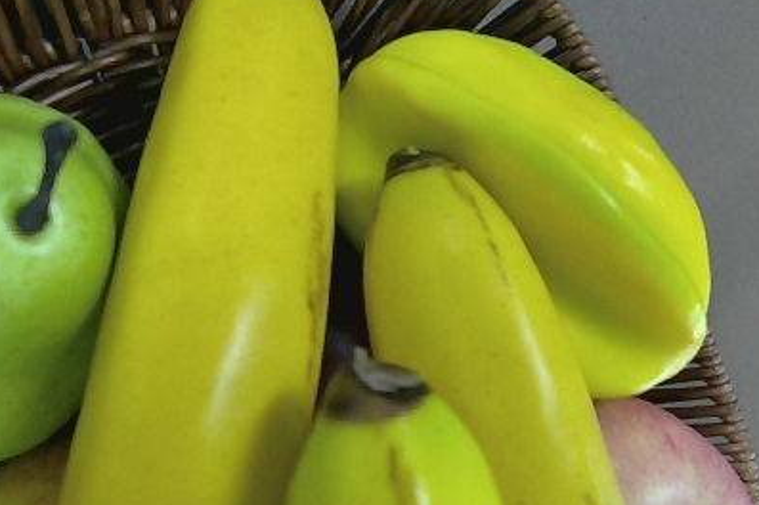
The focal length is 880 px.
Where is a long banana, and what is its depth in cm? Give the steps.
Location: (197, 410)
Edges: (102, 323), (318, 372)
Span in pixels = √((318 - 102)² + (372 - 323)²) = 221 px
True span ≈ 3.8 cm
Distance = focal length × true span / span in pixels = 880 × 3.8 / 221 = 15.1 cm
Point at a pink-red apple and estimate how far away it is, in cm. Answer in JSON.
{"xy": [689, 502], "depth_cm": 20.1}
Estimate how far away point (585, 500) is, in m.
0.135
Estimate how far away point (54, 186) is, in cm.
14.9
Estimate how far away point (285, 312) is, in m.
0.152
